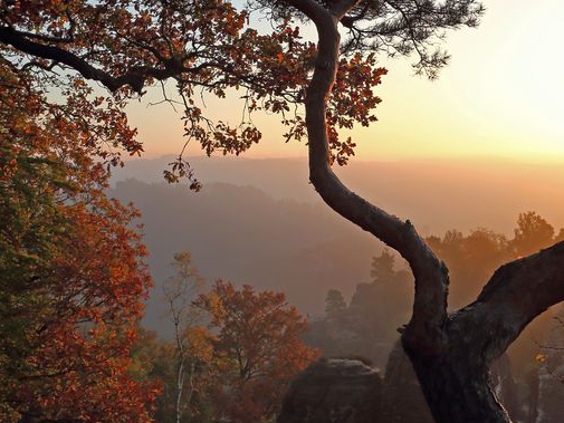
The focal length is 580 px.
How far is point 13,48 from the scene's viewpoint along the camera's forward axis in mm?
8785

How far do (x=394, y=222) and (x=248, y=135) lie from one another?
493cm

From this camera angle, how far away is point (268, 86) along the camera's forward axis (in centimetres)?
841

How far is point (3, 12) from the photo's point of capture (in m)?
8.13

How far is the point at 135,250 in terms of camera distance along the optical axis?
22.7 metres

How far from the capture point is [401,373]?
87.3ft

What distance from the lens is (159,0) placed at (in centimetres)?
891

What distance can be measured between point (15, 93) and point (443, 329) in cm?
963

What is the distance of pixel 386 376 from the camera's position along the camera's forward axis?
27313 millimetres

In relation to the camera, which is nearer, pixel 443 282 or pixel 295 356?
pixel 443 282

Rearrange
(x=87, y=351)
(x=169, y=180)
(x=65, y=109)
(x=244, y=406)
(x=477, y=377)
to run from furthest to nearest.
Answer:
1. (x=244, y=406)
2. (x=87, y=351)
3. (x=65, y=109)
4. (x=169, y=180)
5. (x=477, y=377)

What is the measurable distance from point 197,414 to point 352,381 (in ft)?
31.0

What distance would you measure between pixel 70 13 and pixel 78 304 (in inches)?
583

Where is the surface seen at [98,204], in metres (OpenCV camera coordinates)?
(-6.66, -0.25, 22.18)

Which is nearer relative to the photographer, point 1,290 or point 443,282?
point 443,282

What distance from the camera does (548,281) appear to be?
4387 millimetres

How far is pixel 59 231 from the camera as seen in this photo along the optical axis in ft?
60.0

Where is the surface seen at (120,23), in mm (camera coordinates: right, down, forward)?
(-2424, -2859, 9086)

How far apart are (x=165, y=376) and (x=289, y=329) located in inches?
390

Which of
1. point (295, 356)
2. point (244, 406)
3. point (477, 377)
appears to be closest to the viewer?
point (477, 377)

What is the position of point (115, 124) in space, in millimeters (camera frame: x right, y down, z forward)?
(-3098, -1651, 11315)

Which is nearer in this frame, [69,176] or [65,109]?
[65,109]

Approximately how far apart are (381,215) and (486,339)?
1.32m
